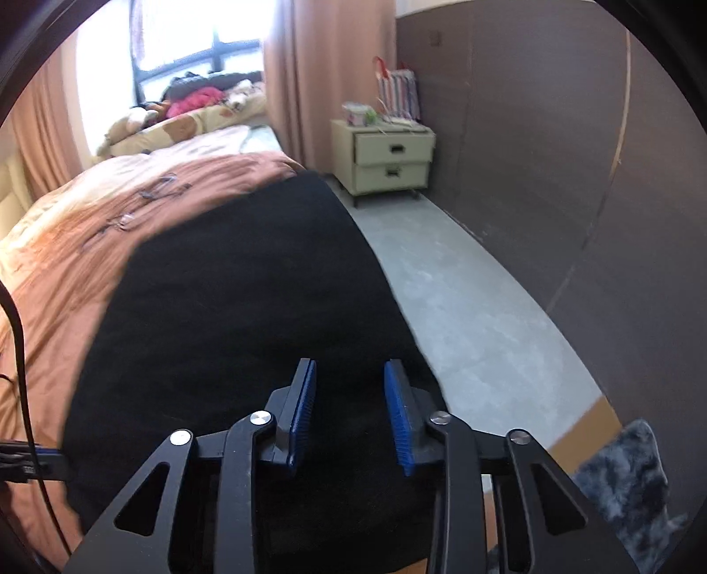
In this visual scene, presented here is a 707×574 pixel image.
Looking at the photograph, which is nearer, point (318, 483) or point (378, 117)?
point (318, 483)

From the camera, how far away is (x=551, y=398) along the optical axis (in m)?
0.67

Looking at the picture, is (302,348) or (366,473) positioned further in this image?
(302,348)

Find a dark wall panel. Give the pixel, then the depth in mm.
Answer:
[553, 155], 686 mm

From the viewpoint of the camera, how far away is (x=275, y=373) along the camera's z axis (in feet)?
0.51

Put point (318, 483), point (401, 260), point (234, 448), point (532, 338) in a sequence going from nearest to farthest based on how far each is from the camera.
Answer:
point (234, 448)
point (318, 483)
point (532, 338)
point (401, 260)

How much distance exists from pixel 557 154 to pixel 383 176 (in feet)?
2.96

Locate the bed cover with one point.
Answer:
(66, 247)

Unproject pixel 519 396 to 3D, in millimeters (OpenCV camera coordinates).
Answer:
(492, 277, 693)

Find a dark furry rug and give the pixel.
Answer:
(628, 477)

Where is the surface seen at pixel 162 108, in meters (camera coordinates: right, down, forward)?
(-1.193, -1.223, 1.157)

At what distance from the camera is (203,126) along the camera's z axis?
1200 millimetres

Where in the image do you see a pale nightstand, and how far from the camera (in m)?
[389, 155], 1.274 m

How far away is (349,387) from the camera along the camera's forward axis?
5.94 inches

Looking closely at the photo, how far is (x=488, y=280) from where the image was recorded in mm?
1058

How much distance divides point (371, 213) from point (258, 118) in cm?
84.3

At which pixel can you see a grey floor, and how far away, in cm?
(464, 309), 94.5 cm

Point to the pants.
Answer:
(248, 300)

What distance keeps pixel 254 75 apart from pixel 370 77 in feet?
2.71

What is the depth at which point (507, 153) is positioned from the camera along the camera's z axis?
2.901 ft

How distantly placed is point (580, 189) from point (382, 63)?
1.09m

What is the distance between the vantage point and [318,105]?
3.741ft

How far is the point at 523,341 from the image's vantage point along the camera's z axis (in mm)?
833
